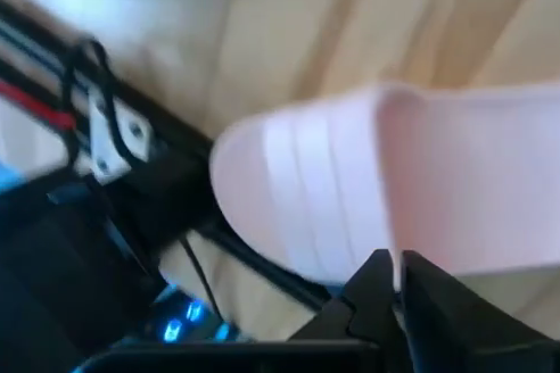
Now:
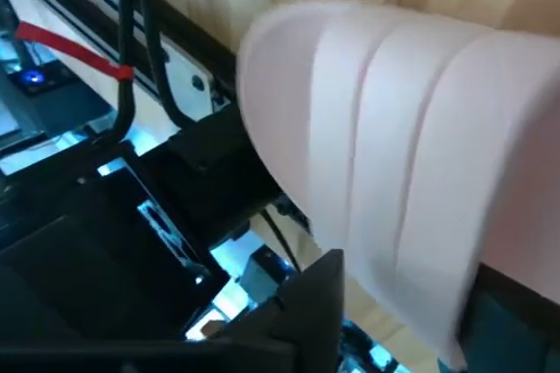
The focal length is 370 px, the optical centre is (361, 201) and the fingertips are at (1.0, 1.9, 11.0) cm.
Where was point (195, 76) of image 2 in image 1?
[134, 124]
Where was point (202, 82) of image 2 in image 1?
[141, 129]
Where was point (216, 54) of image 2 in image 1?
[153, 108]
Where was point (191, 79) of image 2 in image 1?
[130, 125]
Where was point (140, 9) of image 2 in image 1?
[96, 78]
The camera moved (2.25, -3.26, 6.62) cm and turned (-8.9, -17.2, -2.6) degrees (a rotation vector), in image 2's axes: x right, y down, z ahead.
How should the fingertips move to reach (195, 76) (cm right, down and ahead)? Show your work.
Same point in image 1: (134, 124)
Lens distortion: small
With the camera's turn undone = (134, 124) rotated by (8.9, 17.2, 2.6) degrees = (265, 68)
Disparity in x = 265 - 195 = 70 px
Pixels from centre = 265 - 361 = -96 px
Depth = (focal length · move right - pixels from centre · move ahead) / disparity = (370 · 2.25 - (-96) · 6.62) / 70 = (832.5 - (-635.52)) / 70 = 1468.02 / 70 = 21.0 cm
Right of the camera = (x - centre x) · depth / focal length = (195 - 361) · 21.0 / 370 = -9.4 cm
Down from the camera = (y - centre y) · depth / focal length = (76 - 201) · 21.0 / 370 = -7.1 cm
From the fingertips = (right, down, depth) - fingertips = (-9.4, -7.1, 21.0) - (1.0, 1.9, 11.0) = (-10.4, -9.0, 10.0) cm
Would closing now pinch that exact spot? no
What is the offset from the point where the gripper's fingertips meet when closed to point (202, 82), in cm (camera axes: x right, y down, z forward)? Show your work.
Same point in image 1: (141, 129)
Lens distortion: small
With the camera's turn undone = (141, 129) rotated by (8.9, 17.2, 2.6) degrees = (271, 72)
Disparity in x = 271 - 202 = 69 px
Pixels from centre = 271 - 361 = -90 px
Depth = (focal length · move right - pixels from centre · move ahead) / disparity = (370 · 2.25 - (-90) · 6.62) / 69 = (832.5 - (-595.8)) / 69 = 1428.3 / 69 = 20.7 cm
Right of the camera = (x - centre x) · depth / focal length = (202 - 361) · 20.7 / 370 = -8.9 cm
Down from the camera = (y - centre y) · depth / focal length = (82 - 201) · 20.7 / 370 = -6.7 cm
From the fingertips = (right, down, depth) - fingertips = (-8.9, -6.7, 20.7) - (1.0, 1.9, 11.0) = (-9.9, -8.6, 9.7) cm
Would closing now pinch that exact spot? no
